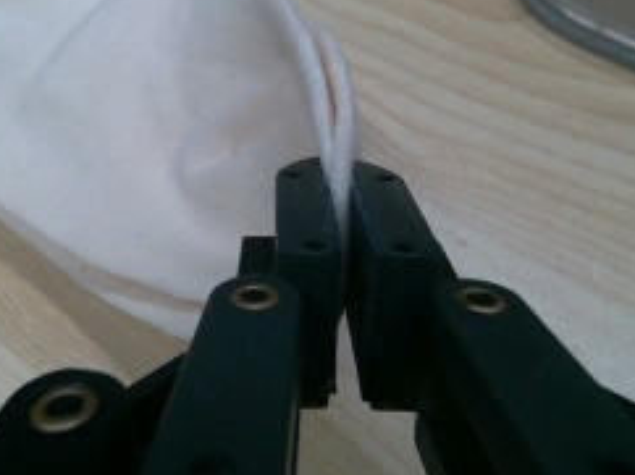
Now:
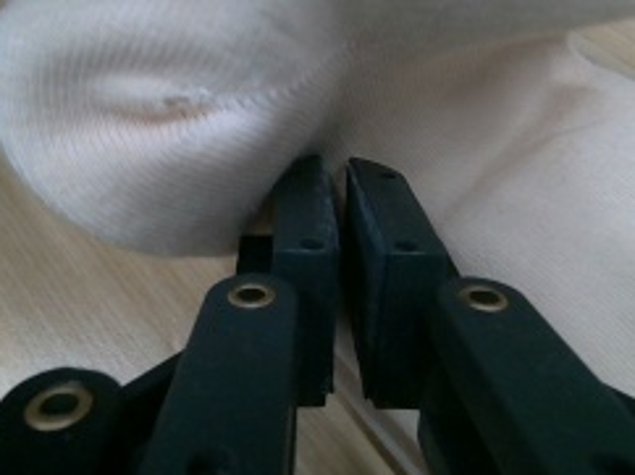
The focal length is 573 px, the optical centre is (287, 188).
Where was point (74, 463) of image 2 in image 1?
on the gripper
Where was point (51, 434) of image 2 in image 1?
on the gripper
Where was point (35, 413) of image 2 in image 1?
on the gripper
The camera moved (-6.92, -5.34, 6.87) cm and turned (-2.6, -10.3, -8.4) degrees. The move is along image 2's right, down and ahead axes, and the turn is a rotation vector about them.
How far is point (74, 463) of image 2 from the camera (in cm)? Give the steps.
Match in image 1: it moves with the camera, so can't triangulate
Depth by eye ≈ 4.9 cm
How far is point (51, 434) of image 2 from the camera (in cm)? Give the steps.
Match in image 1: it moves with the camera, so can't triangulate
Depth by eye ≈ 5.2 cm
